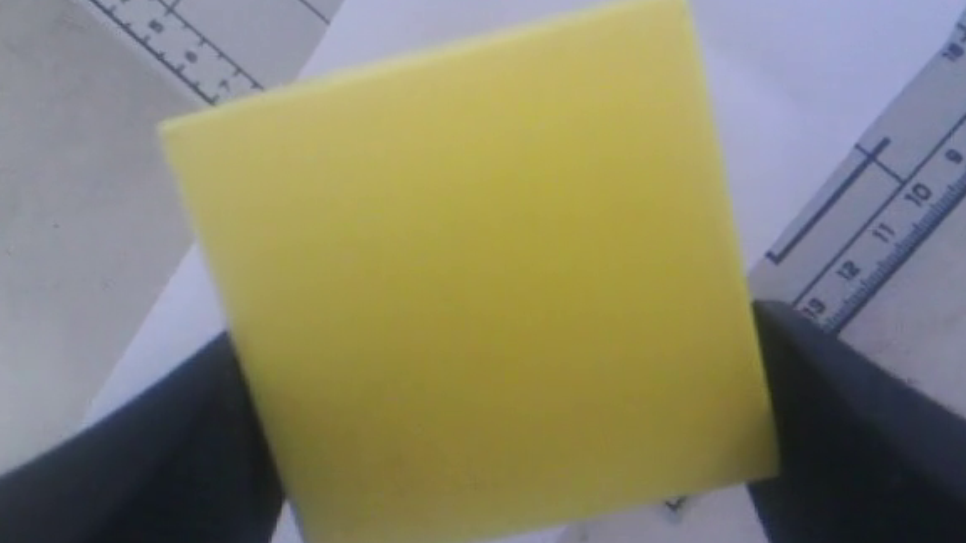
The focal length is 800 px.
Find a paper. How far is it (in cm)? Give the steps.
Position in the image: (472, 245)
Edges: (237, 344), (734, 228)
Size in pixels = √((734 − 237)² + (344 − 228)²) = 510 px
Real size ≈ 6.5 cm
Distance = focal length × real size ÷ size in pixels = 800 × 6.5 ÷ 510 = 10.2 cm
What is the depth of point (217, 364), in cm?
10.4
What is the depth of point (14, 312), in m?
0.221
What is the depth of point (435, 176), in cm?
10.0
